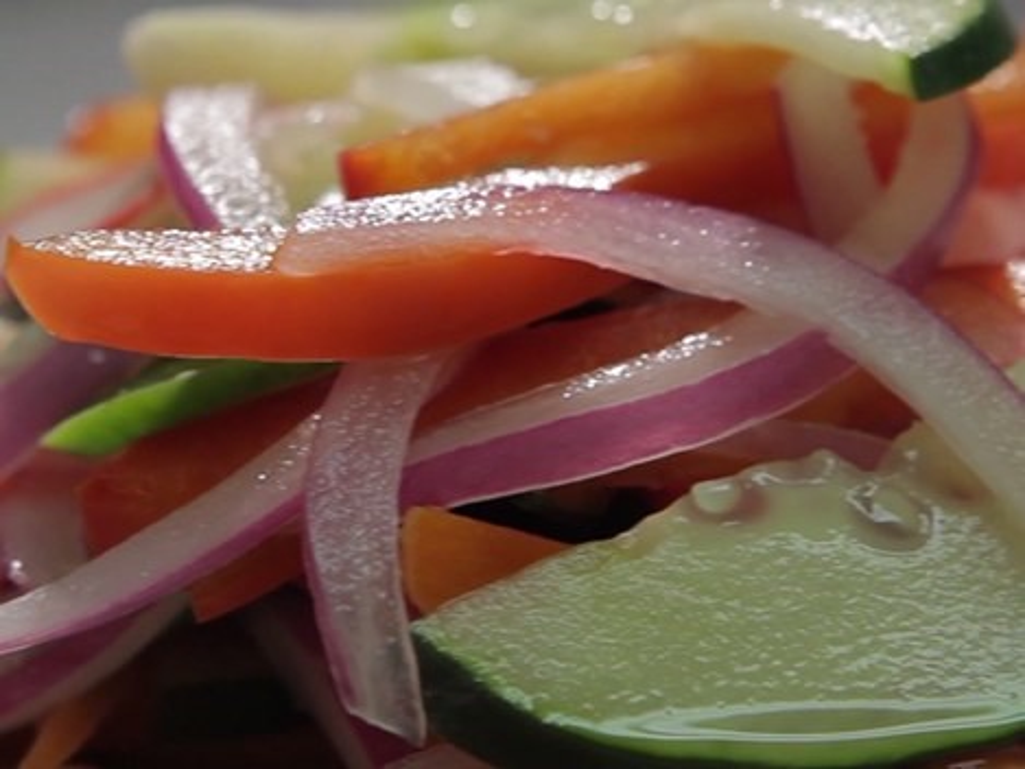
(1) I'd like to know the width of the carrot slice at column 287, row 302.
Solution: 0.008 meters
